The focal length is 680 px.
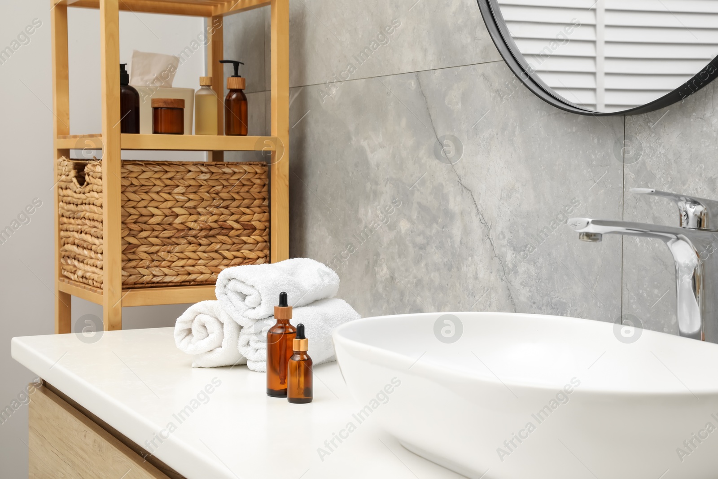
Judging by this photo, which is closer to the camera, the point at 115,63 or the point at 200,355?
the point at 200,355

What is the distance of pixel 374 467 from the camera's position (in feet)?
2.39

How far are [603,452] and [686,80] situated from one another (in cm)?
56

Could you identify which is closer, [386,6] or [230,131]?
[386,6]

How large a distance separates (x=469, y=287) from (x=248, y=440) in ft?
1.93

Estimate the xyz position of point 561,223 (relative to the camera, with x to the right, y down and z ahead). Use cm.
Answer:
(32, -3, 109)

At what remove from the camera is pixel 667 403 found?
542mm

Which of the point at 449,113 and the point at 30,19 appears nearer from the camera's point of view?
the point at 449,113

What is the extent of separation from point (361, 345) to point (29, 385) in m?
0.80

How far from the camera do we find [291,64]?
176cm

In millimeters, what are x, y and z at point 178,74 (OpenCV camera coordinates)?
(-547, -498, 2072)

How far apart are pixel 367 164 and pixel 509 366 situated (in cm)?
69

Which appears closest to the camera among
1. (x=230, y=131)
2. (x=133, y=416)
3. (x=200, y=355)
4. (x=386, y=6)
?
(x=133, y=416)

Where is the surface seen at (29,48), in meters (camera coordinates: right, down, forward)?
(-0.90, -0.52, 1.87)

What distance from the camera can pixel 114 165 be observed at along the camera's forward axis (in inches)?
58.1

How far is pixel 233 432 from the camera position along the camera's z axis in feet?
2.72

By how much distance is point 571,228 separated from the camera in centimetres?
107

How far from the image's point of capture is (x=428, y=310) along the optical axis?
1.36 m

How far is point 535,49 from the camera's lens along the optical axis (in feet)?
3.60

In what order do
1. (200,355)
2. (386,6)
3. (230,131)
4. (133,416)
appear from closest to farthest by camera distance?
1. (133,416)
2. (200,355)
3. (386,6)
4. (230,131)

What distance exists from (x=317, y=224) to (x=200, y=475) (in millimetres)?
996

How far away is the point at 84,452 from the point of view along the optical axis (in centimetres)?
102

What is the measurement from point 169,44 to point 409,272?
1.13 meters
